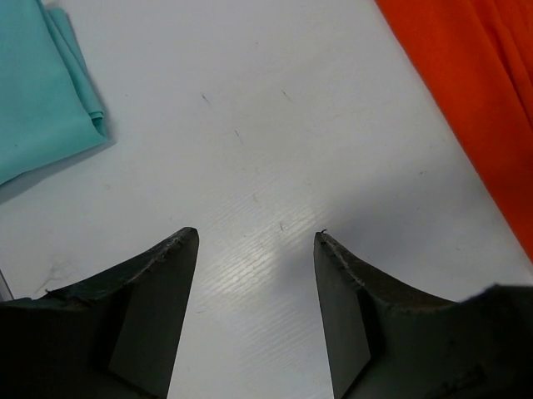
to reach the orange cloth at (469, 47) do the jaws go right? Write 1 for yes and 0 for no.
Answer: 1
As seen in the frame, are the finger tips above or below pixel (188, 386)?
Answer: In the frame, the finger tips are above pixel (188, 386).
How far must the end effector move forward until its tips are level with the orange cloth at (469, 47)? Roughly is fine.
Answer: 0.23 m along the approach axis.
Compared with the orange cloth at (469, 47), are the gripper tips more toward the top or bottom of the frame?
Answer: The gripper tips are nearer the bottom of the frame than the orange cloth at (469, 47).
